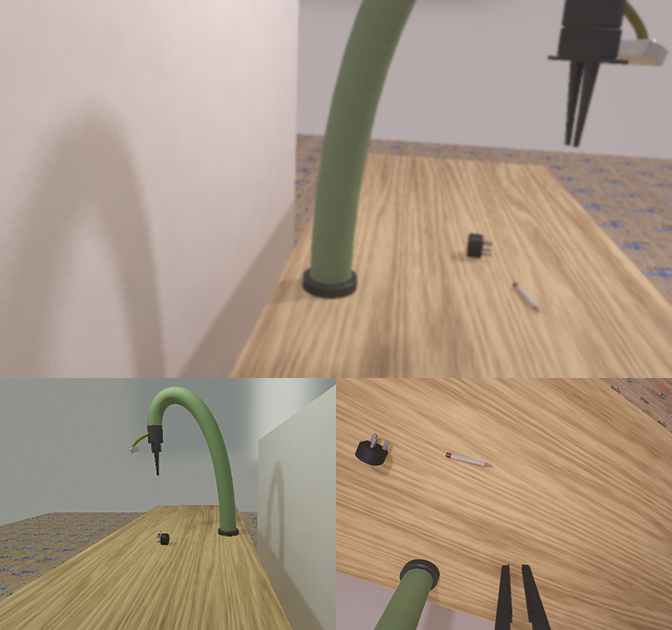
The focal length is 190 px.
camera range to the charger seen at <372, 451> - 0.32 m
the pencil seen at <467, 459> camera depth - 0.36 m
distance camera to the spot at <460, 511> - 0.42 m
the spot at <559, 424> depth value - 0.35 m
depth of the spot at <386, 625> - 0.33 m
further back: the spot at <555, 500> or the spot at <373, 463> - The spot at <555, 500>
